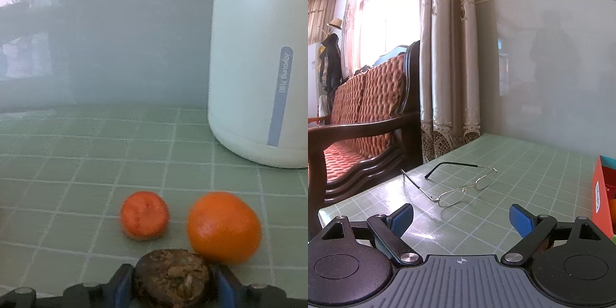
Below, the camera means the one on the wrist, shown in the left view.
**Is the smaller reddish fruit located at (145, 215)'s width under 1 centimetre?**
No

